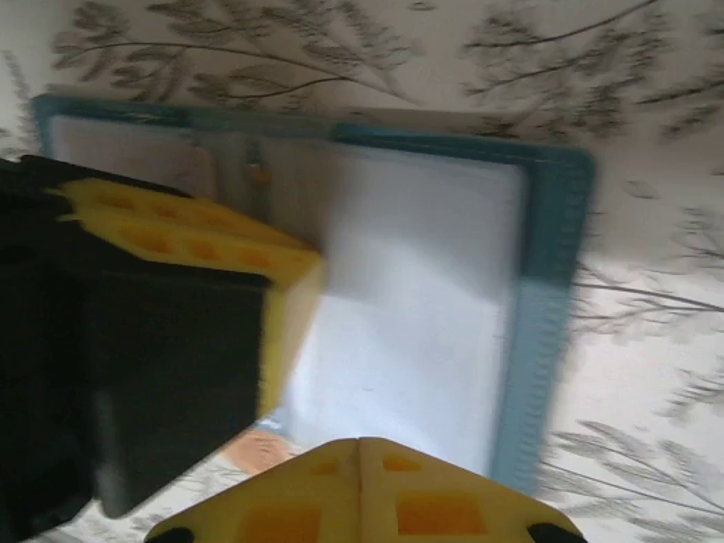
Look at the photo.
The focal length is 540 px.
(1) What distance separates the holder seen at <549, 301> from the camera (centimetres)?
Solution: 12.7 cm
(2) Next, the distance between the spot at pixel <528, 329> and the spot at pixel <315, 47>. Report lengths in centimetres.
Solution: 8.4 cm
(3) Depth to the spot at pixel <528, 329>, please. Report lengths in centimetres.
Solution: 13.2 cm
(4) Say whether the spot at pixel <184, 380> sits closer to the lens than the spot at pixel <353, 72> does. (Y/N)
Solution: Y
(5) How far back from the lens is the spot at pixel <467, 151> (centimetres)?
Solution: 11.9 cm
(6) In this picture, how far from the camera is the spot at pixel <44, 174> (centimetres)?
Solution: 10.6 cm
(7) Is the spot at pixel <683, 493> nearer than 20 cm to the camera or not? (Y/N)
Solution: Y
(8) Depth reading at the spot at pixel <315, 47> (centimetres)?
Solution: 12.3 cm
